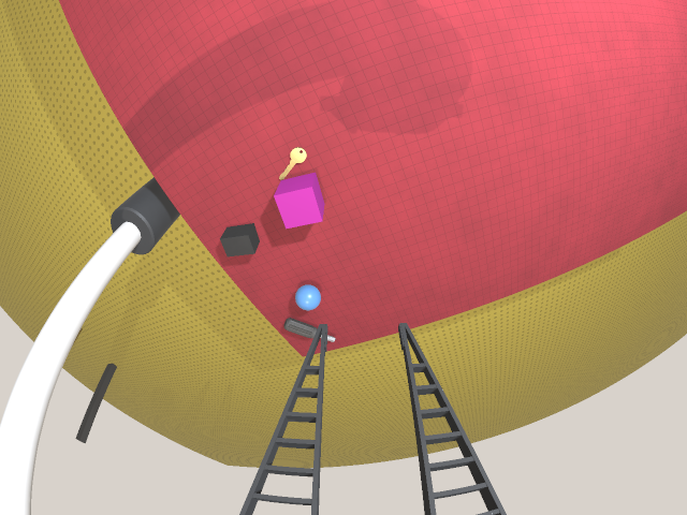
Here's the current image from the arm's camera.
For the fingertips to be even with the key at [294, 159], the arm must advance 239 mm.
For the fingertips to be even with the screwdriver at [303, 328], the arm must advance 233 mm.
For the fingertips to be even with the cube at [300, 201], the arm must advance 198 mm.
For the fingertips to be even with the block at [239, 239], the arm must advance 214 mm.
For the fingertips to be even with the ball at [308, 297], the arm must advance 214 mm.
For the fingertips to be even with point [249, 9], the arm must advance 235 mm.
